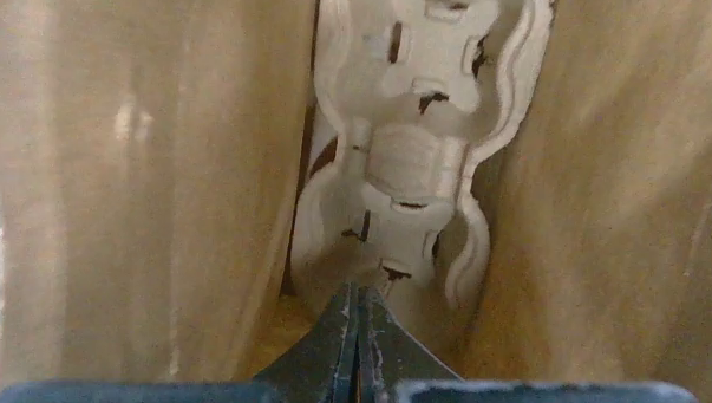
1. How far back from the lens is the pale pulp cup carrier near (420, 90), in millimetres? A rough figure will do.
178 millimeters.
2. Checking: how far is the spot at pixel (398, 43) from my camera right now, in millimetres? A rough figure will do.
175 millimeters.
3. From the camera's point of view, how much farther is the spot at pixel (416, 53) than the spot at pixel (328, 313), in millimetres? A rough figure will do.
63 millimeters.
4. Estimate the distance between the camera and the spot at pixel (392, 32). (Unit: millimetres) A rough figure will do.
174 millimeters.
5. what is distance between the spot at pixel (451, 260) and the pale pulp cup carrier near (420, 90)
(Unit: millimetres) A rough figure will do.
62 millimeters.
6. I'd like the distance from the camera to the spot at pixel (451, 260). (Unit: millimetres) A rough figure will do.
187 millimeters.
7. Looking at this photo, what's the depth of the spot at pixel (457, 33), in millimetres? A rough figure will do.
171 millimeters.
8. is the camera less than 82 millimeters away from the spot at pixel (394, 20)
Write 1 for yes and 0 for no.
0
